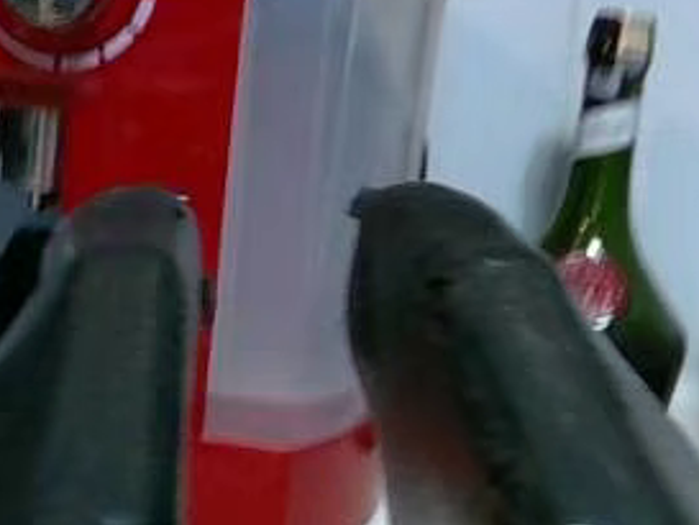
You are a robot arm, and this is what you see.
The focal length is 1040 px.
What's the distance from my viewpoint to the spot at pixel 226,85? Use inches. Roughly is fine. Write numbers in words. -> Fifteen inches.
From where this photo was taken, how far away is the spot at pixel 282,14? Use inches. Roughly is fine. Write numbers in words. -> Fifteen inches.
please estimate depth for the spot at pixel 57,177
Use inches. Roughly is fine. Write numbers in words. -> Seventeen inches.
